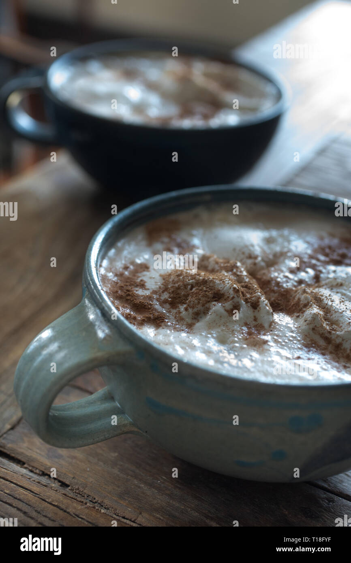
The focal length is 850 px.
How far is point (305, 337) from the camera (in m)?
0.264
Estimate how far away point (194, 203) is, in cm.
31.4
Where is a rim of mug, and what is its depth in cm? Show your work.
Pixel: (189, 49)
Endpoints: (48, 67), (290, 91)
Span in the image = sqrt((290 - 48)^2 + (91 - 67)^2) = 243 px
Real span: about 13.0 cm
Distance from the camera = focal length * real span / span in the image = 850 * 13.0 / 243 = 45.5 cm
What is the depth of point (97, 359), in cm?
24.0
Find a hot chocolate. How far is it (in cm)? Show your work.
Pixel: (165, 89)
Endpoints: (53, 82), (277, 97)
Span in the image = sqrt((277 - 53)^2 + (97 - 82)^2) = 225 px
Real span: about 11.6 cm
Distance from the camera = focal length * real span / span in the image = 850 * 11.6 / 225 = 43.8 cm
